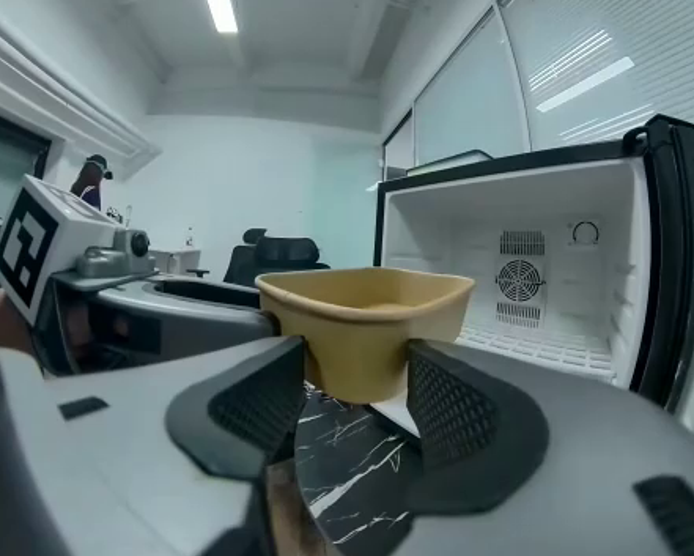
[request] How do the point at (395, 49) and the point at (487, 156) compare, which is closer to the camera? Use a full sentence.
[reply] The nearer to the camera, of the point at (395, 49) and the point at (487, 156), is the point at (487, 156).
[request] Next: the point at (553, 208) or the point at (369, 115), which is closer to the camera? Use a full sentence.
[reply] Comparing how far the point at (553, 208) and the point at (369, 115) are from the camera, the nearer is the point at (553, 208).
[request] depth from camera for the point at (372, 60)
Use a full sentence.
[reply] From the lens, the point at (372, 60) is about 215 cm away.
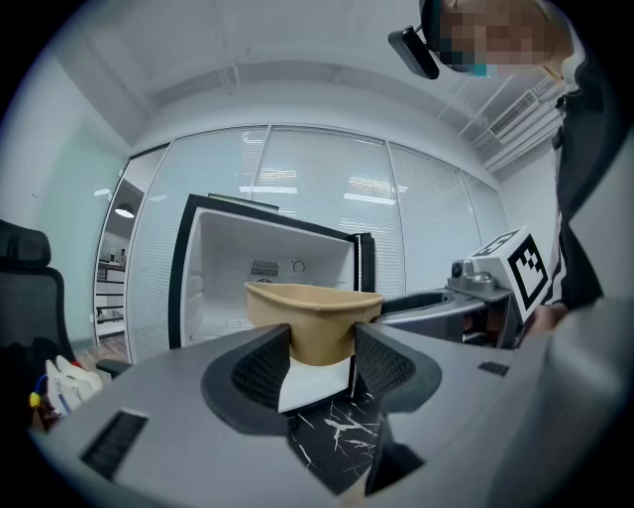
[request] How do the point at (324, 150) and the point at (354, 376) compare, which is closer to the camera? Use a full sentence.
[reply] The nearer to the camera, of the point at (324, 150) and the point at (354, 376), is the point at (354, 376).
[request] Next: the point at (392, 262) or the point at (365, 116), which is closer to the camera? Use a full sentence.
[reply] Comparing how far the point at (392, 262) and the point at (365, 116) are from the camera, the nearer is the point at (392, 262).
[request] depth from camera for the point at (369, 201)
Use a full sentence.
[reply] From the lens, the point at (369, 201) is about 103 cm away.
